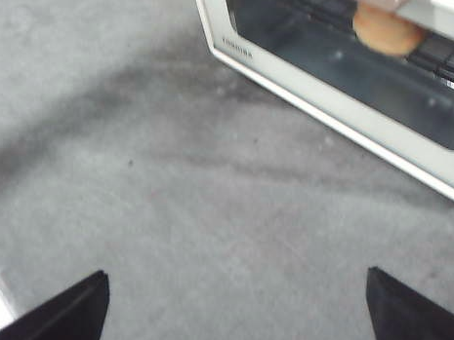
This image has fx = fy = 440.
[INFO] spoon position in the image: Spoon not visible.
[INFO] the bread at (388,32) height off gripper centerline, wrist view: Up: 5.6 cm.
